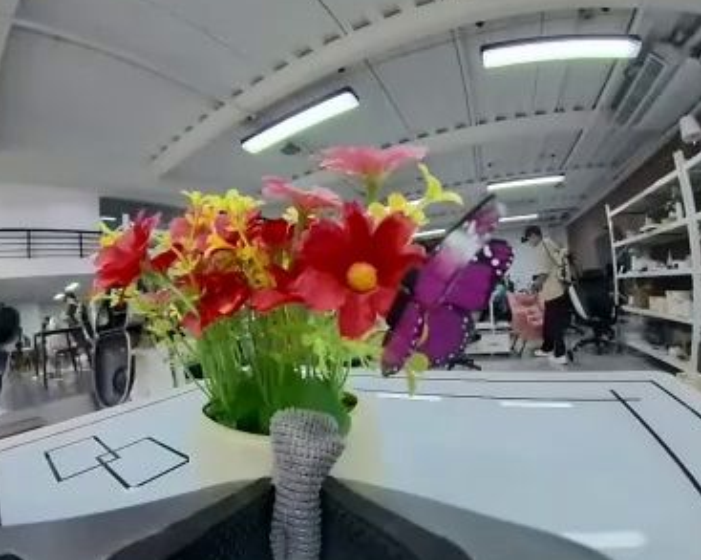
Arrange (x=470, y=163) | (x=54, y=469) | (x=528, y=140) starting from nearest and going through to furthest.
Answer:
(x=54, y=469)
(x=528, y=140)
(x=470, y=163)

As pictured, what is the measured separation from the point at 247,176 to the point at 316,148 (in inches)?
47.15

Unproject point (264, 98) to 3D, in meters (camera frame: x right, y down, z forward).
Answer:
(-0.694, -1.641, 2.365)

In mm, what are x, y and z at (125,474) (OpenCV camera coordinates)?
(-197, 168, 168)

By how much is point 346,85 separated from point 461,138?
5.710 feet

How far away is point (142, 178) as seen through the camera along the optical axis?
3.154 metres

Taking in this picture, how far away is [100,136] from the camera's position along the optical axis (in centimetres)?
230.1

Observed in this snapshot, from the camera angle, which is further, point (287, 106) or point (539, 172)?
point (539, 172)

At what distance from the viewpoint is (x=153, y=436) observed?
9.89 inches

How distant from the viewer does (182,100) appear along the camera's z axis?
2316 mm

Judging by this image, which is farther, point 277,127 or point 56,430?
point 277,127

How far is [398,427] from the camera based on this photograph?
0.921ft

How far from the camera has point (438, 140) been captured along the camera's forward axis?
376.4 cm

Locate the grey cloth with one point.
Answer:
[293, 499]

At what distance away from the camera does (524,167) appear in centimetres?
483.4

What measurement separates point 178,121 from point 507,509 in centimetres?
358.0

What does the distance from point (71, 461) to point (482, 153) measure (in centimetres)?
527.9

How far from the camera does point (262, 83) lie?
2.341 meters
